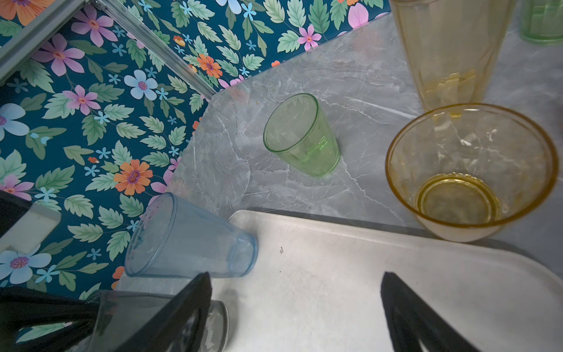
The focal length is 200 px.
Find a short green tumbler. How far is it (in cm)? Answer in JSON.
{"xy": [305, 141], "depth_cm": 22.3}
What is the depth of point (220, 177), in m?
0.459
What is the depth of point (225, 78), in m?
0.709
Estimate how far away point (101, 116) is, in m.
0.564
